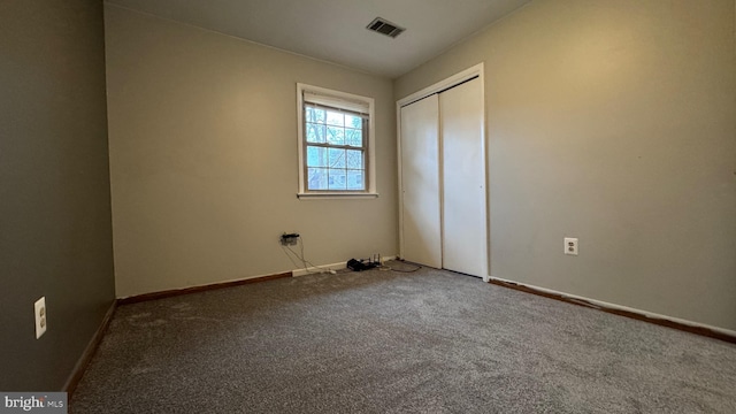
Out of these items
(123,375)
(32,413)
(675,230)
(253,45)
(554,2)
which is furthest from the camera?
(253,45)

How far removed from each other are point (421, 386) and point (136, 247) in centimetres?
239

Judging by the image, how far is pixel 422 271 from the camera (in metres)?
2.97

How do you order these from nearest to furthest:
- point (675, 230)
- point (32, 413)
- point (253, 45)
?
point (32, 413) < point (675, 230) < point (253, 45)

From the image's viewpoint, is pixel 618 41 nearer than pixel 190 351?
No

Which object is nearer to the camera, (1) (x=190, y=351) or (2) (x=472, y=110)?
(1) (x=190, y=351)

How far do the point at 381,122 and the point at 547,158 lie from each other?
2.00 metres

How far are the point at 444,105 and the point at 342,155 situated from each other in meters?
1.31

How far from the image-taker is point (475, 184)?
2637 mm

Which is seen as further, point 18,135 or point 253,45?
point 253,45

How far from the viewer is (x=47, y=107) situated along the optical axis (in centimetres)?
105

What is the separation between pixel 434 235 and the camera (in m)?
3.12

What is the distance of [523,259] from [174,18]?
144 inches

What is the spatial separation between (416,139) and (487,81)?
101cm

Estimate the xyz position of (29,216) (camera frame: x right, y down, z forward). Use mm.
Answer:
(-1126, 32, 872)

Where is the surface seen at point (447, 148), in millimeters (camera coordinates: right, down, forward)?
(892, -648, 2928)

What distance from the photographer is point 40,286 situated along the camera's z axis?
0.91 metres

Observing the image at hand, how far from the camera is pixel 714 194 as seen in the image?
1445 millimetres

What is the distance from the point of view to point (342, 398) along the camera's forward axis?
1011mm

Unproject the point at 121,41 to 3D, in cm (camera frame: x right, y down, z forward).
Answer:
(-196, -131, 208)

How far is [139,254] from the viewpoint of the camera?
7.02ft

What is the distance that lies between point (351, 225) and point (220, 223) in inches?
55.6

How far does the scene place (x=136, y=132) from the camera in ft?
7.00
